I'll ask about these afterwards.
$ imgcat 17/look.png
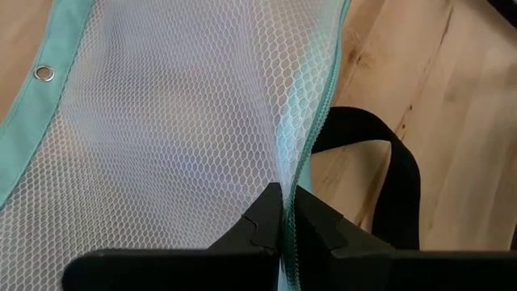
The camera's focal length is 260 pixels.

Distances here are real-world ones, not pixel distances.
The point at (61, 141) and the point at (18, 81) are 2.2 inches apart.
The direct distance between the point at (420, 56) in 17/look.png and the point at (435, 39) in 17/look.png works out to 1.6 inches.
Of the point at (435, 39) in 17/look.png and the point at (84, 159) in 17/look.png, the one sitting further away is the point at (435, 39) in 17/look.png.
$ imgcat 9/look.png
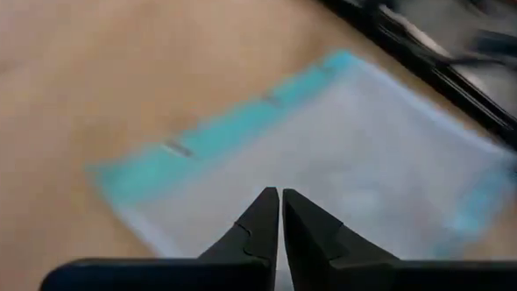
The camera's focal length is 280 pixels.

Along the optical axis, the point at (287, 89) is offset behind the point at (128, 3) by 2.0 inches.
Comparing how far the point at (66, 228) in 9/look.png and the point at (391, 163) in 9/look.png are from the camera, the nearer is the point at (66, 228) in 9/look.png.
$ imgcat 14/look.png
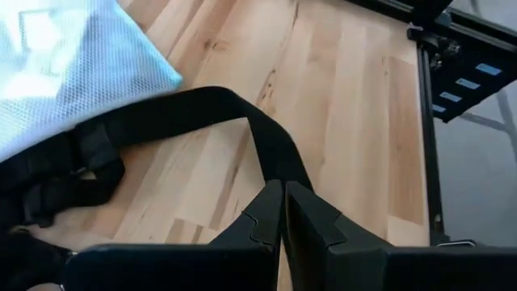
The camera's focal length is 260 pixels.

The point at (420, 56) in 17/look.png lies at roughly 13.0 inches from the camera.
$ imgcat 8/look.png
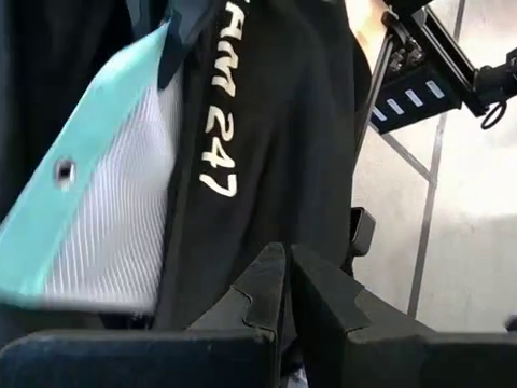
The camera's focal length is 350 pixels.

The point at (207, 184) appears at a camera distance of 10.2 inches.
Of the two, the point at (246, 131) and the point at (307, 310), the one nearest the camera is the point at (307, 310).
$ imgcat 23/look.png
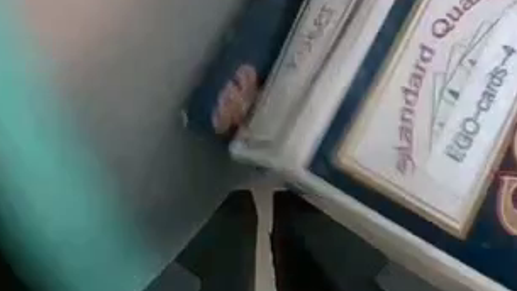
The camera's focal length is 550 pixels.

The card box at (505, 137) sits 3.9 inches from the camera.
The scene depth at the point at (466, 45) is 3.9 inches.
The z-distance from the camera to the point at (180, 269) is 2.8 inches.
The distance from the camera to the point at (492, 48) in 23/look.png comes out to 4.0 inches.
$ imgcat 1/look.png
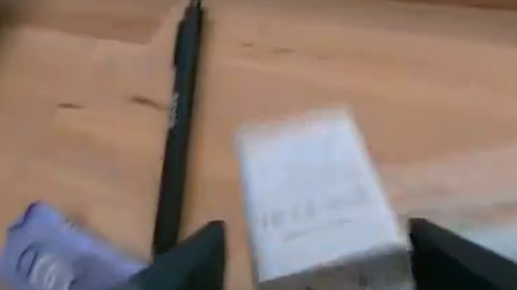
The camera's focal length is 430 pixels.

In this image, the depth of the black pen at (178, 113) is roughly 7.8 inches.
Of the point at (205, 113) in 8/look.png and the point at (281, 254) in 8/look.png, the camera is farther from the point at (205, 113) in 8/look.png.
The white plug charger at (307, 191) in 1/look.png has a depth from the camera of 4.3 inches.
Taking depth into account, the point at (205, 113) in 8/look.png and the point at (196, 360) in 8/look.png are 9.9 inches apart.
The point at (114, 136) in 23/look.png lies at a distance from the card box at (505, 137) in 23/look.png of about 3.1 inches.
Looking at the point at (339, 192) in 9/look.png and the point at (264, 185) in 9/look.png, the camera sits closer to the point at (264, 185) in 9/look.png.
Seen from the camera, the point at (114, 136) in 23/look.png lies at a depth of 4.7 inches.
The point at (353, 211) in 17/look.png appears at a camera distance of 10.9 inches.
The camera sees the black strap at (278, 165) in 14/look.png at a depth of 11.4 inches.
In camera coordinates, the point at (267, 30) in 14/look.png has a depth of 15.8 inches.
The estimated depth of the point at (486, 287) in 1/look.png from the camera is 2.7 inches.
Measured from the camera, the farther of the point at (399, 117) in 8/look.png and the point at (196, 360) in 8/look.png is the point at (399, 117) in 8/look.png.
